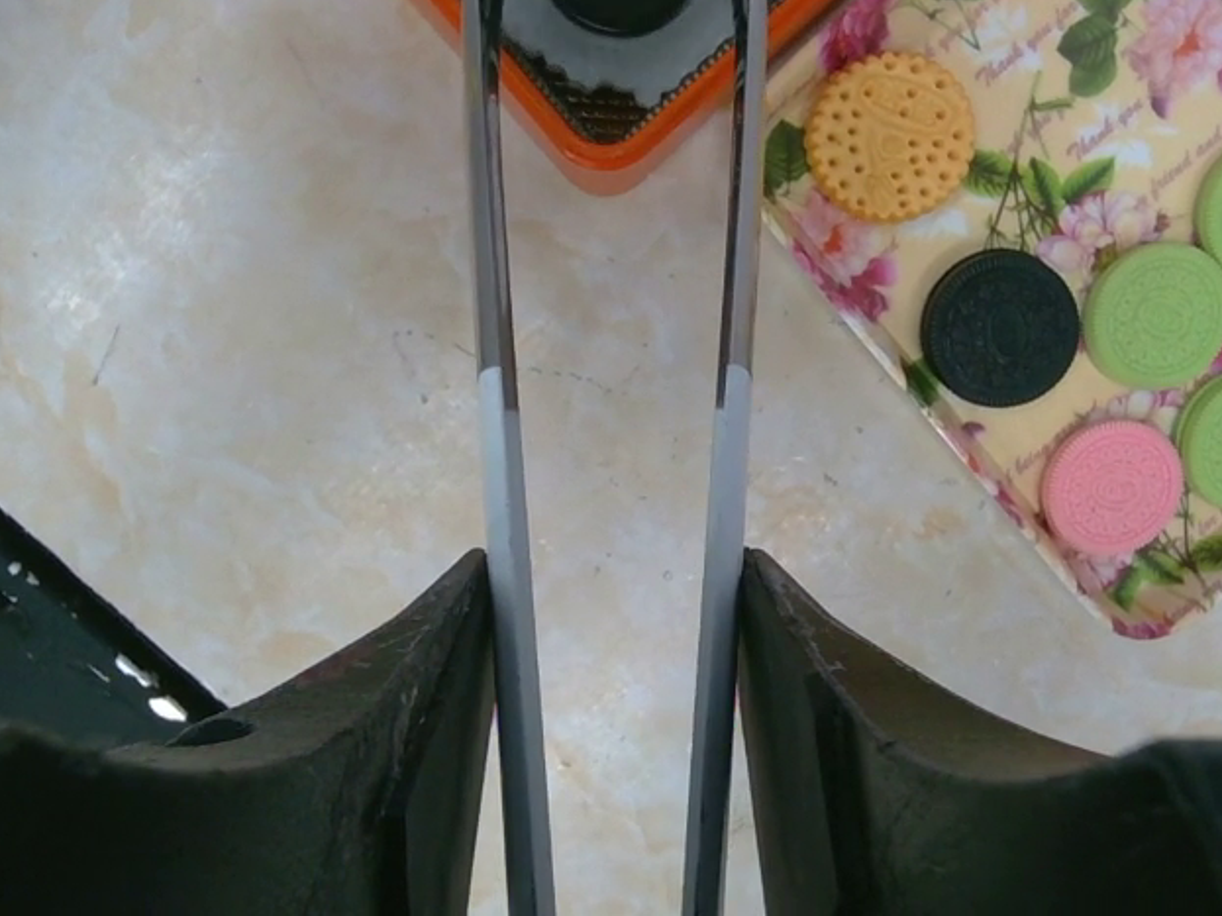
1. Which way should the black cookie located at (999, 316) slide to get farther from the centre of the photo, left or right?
right
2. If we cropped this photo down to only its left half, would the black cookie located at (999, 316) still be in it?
no
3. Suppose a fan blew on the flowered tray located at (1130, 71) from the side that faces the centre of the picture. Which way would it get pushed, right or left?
right
